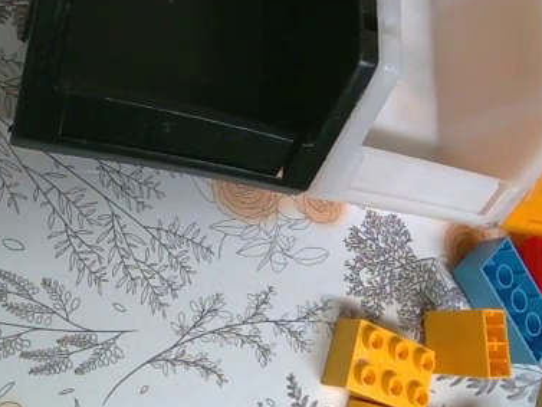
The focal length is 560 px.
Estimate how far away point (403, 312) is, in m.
0.293
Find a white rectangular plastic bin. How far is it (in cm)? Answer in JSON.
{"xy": [463, 117], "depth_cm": 31.6}
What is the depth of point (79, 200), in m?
0.226
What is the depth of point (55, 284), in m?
0.215
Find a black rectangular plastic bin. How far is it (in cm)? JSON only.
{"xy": [204, 32], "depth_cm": 26.7}
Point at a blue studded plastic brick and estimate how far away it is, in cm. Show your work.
Location: (495, 279)
Endpoints: (476, 247), (540, 359)
Apparent size = sqrt((540 - 476)**2 + (359 - 247)**2) = 129 px
True size ~ 6.9 cm
Depth = focal length * true size / apparent size = 560 * 6.9 / 129 = 30.0 cm
